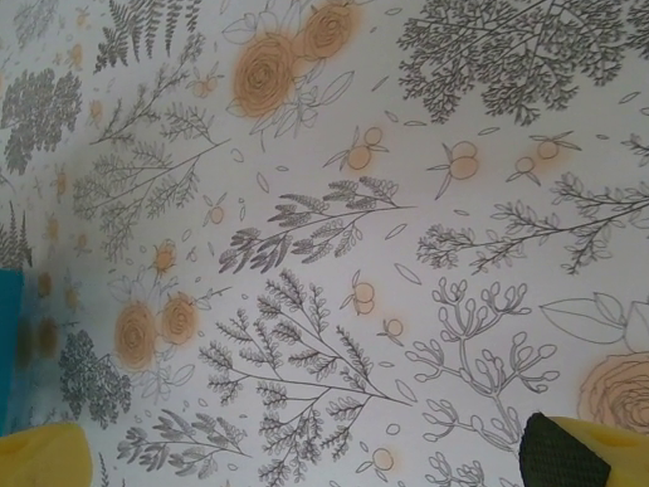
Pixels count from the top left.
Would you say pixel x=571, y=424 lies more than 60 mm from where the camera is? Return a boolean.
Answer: true
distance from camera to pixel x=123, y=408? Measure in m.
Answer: 0.297 m
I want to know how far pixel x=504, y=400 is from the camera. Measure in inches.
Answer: 7.1 in
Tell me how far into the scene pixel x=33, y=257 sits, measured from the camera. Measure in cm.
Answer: 37.4 cm
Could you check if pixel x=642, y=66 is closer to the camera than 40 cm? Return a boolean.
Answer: true
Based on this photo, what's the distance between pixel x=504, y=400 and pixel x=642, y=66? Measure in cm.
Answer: 12.3 cm
